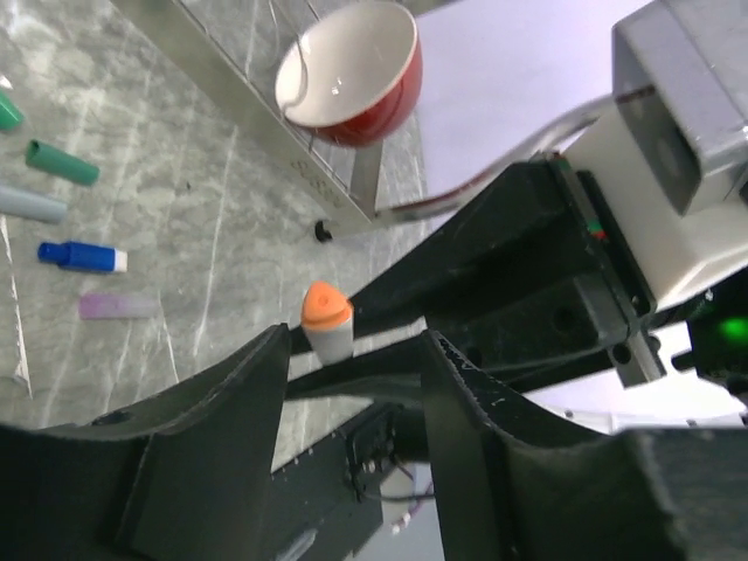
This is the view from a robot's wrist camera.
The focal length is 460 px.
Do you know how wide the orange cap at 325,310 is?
0.012m
